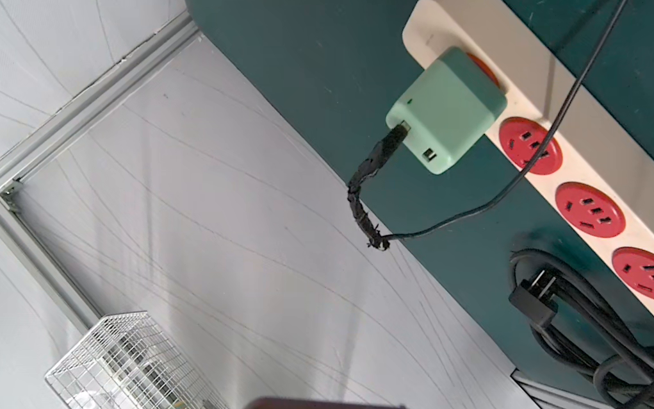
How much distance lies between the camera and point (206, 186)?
67.0 cm

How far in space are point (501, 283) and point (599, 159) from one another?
258 mm

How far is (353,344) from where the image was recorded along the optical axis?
2.118 feet

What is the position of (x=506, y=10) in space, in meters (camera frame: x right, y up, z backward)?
(0.089, 0.089, -0.219)

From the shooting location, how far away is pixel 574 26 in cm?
20.6

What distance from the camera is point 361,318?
0.65 metres

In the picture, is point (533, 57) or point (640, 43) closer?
point (640, 43)

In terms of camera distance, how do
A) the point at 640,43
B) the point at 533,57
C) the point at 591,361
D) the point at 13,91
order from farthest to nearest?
the point at 13,91 → the point at 591,361 → the point at 533,57 → the point at 640,43

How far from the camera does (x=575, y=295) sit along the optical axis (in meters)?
0.33

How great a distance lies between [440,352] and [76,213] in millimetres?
589

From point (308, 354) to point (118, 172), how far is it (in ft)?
1.29

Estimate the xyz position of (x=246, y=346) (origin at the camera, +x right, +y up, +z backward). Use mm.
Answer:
(-118, -197, -635)

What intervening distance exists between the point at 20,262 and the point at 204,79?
0.38 m

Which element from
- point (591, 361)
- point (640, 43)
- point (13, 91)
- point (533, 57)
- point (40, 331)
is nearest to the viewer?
point (640, 43)

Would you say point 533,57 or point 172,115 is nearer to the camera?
point 533,57

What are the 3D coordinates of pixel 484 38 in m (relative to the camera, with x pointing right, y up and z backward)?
(0.078, 0.076, -0.217)

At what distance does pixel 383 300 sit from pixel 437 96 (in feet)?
1.59

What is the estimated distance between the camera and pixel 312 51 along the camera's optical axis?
43.0 centimetres

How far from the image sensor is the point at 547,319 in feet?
1.12

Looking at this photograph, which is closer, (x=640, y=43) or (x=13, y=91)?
(x=640, y=43)

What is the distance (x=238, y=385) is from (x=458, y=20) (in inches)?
22.08

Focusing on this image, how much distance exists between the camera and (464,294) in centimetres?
54.5

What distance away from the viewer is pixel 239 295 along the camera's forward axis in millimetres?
646
